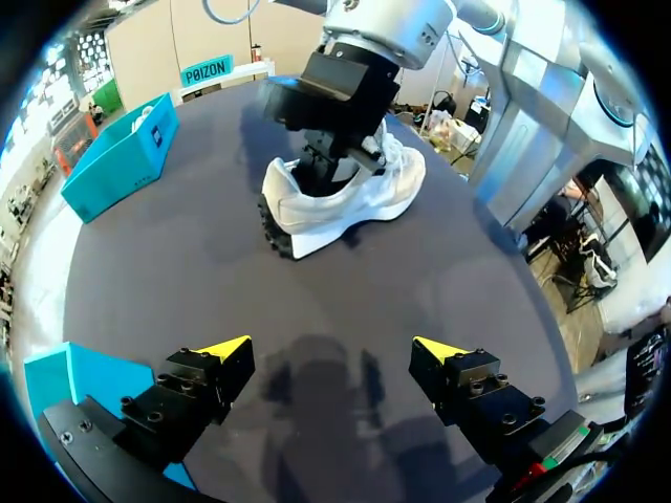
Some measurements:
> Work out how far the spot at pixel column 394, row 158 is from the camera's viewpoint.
~272 mm
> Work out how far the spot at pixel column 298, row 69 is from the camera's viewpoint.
~1491 mm
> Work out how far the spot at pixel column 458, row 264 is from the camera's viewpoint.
~300 mm
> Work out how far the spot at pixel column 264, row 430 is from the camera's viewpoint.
~180 mm
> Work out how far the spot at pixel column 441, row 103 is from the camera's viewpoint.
~1885 mm
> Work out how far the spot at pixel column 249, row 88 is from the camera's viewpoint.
~681 mm
